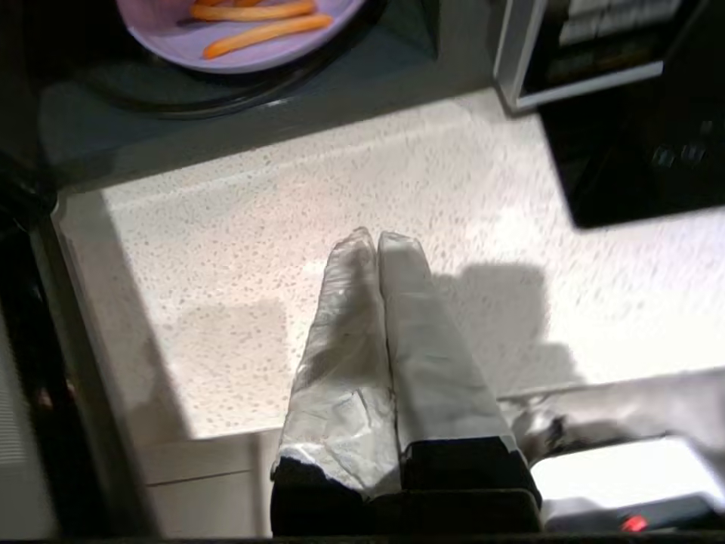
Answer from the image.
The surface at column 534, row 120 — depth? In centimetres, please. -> Looks like 38.2 centimetres.
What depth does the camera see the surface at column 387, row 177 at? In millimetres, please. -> Approximately 384 millimetres.
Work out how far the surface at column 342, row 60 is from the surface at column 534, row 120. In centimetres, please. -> My estimate is 15.3 centimetres.
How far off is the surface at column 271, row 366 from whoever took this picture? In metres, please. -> I'd say 0.346 metres.
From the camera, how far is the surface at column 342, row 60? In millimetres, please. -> Roughly 348 millimetres from the viewpoint.
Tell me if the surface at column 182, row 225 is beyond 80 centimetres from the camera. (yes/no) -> no
